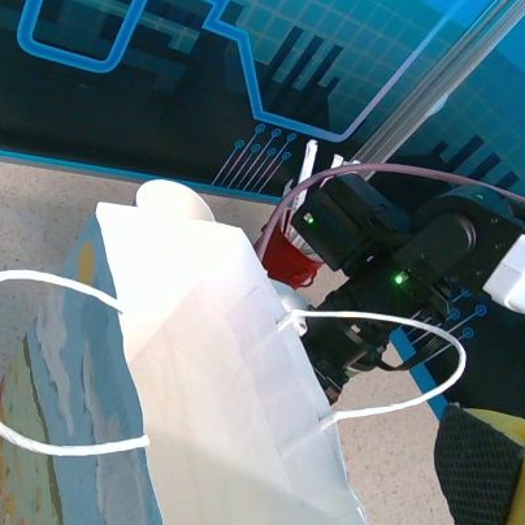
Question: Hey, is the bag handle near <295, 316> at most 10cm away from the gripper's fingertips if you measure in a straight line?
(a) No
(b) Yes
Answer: a

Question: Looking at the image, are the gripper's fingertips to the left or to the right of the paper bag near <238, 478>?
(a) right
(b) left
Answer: b

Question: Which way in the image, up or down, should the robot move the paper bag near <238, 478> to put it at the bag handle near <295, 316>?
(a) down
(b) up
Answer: b

